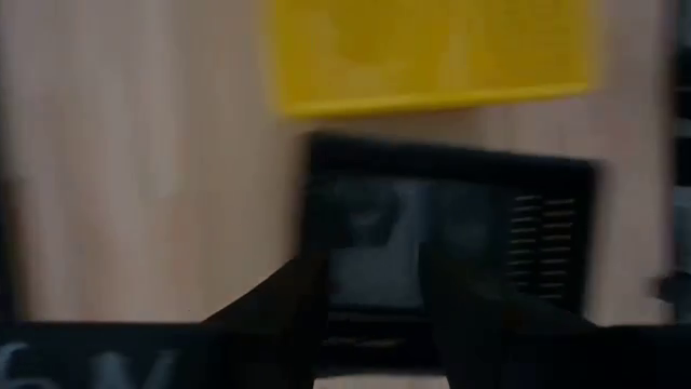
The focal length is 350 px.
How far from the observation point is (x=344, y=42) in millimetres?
199

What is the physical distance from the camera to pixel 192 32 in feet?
0.74

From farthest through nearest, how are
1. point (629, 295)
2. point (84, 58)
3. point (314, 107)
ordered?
point (629, 295), point (84, 58), point (314, 107)

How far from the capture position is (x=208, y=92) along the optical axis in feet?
0.75

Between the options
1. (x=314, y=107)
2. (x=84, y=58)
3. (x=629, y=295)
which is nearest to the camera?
(x=314, y=107)

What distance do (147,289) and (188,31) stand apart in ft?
0.57

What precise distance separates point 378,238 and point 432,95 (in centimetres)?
10.3

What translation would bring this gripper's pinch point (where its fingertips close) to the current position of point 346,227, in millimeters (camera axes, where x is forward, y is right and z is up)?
(115, -11, 0)

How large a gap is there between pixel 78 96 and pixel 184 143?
0.07 metres

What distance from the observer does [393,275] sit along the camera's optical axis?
228mm

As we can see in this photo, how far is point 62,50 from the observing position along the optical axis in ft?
0.73

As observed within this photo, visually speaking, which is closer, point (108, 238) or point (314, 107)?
point (314, 107)

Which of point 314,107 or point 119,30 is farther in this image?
point 119,30

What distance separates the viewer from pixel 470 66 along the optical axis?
0.21m

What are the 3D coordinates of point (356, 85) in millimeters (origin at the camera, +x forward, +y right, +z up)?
(200, 5, 64)

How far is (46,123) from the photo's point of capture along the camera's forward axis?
0.23 meters

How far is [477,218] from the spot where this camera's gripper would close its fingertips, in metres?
0.14

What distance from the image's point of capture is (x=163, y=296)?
0.772 feet

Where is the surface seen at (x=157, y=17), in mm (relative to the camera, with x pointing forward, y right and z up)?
(225, -124, 117)

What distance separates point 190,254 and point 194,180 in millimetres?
50

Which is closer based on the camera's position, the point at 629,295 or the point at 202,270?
the point at 202,270

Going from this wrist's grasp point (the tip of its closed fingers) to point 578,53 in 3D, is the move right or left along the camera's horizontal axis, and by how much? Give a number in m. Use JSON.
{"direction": "right", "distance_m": 0.102}

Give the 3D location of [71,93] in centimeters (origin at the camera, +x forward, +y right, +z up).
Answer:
(22.4, -17.9, 6.8)

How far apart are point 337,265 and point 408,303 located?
54 millimetres

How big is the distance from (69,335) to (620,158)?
0.33 metres

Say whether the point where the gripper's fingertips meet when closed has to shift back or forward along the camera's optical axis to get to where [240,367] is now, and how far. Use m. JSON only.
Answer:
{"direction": "back", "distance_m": 0.073}

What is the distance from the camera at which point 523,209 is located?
22.4cm
